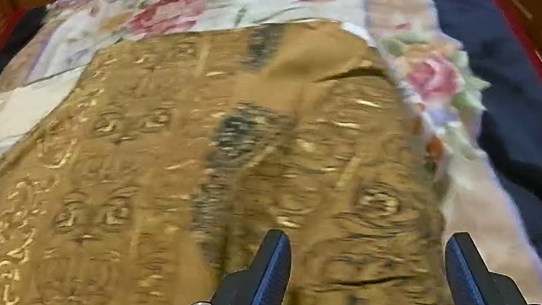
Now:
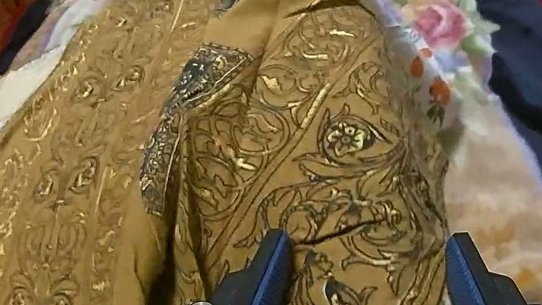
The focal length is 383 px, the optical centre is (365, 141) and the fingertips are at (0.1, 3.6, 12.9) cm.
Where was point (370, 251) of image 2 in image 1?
[405, 302]
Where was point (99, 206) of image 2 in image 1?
[136, 247]
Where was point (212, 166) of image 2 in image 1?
[259, 222]
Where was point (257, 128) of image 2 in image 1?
[296, 188]
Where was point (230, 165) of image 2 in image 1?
[274, 222]
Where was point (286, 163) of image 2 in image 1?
[325, 221]
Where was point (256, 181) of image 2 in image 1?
[299, 237]
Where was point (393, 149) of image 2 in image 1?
[419, 215]
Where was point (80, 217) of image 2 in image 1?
[112, 256]
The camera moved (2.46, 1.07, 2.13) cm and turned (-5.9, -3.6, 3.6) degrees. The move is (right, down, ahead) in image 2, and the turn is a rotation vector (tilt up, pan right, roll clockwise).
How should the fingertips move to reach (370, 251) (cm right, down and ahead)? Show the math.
Same point in image 1: (405, 302)
Lens distortion: noticeable, but triangulation still works here
With the camera's turn undone = (405, 302) rotated by (5.9, 3.6, -3.6) degrees = (436, 255)
Parallax in x = 436 - 370 = 66 px
Pixels from centre = 436 - 365 = 71 px
Depth = (focal length * move right - pixels from centre * move ahead) / parallax = (383 * 2.46 - 71 * 2.13) / 66 = (942.18 - 151.23) / 66 = 790.95 / 66 = 12.0 cm
Right of the camera = (x - centre x) * depth / focal length = (370 - 365) * 12.0 / 383 = 0.2 cm
Down from the camera = (y - centre y) * depth / focal length = (251 - 141) * 12.0 / 383 = 3.4 cm
Offset = (right, down, depth) - fingertips = (0.2, 3.4, 12.0) - (0.1, 3.6, 12.9) = (0.1, -0.2, -0.9) cm
If I closed now, would that point be between the fingertips? yes
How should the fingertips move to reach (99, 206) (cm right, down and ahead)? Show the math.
Same point in image 1: (136, 247)
Lens distortion: too large to triangulate
Depth by eye ≈ 13.7 cm
Right of the camera ≈ -11.7 cm
Down from the camera ≈ 2.9 cm
Offset = (right, down, depth) - fingertips = (-11.7, 2.9, 13.7) - (0.1, 3.6, 12.9) = (-11.8, -0.7, 0.8) cm
If I closed now, would that point be between the fingertips? no
